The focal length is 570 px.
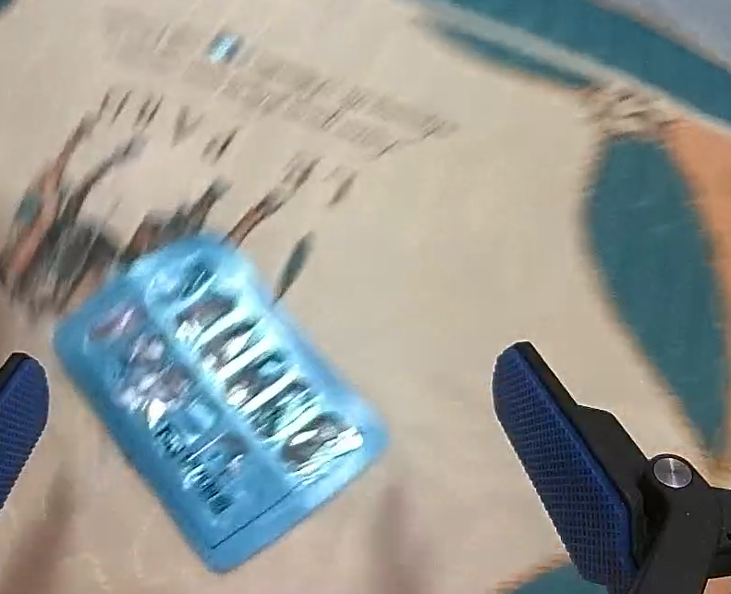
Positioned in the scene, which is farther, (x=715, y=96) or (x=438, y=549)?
(x=715, y=96)

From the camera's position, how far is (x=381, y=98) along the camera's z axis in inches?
8.67

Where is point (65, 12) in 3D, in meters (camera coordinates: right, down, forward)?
(-0.140, -0.132, 0.217)

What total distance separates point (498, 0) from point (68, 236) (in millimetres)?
220

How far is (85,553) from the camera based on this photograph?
15.1cm

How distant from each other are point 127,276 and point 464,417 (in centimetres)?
12.1

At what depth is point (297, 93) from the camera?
0.709ft

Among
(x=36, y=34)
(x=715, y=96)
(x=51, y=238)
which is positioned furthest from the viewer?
(x=715, y=96)

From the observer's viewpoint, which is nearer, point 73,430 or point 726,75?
point 73,430

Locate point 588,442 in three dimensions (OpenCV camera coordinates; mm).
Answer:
(37, 25, 87)

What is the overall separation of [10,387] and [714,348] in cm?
23.3

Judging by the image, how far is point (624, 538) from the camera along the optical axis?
71 mm

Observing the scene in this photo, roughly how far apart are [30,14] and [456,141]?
0.690 feet

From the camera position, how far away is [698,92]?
0.24 metres

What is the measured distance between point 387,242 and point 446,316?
0.110 ft

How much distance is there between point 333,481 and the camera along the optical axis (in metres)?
0.17

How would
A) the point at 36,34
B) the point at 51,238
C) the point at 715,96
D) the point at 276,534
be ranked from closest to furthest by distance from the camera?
the point at 276,534 < the point at 51,238 < the point at 36,34 < the point at 715,96

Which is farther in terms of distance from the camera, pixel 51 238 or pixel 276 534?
pixel 51 238

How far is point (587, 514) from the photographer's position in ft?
0.27

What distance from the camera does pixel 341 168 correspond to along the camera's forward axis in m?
0.21

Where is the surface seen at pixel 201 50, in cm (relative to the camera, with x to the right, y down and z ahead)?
(-6.8, -10.4, 21.8)

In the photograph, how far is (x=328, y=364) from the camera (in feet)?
0.60

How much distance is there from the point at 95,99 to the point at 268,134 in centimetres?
7.6
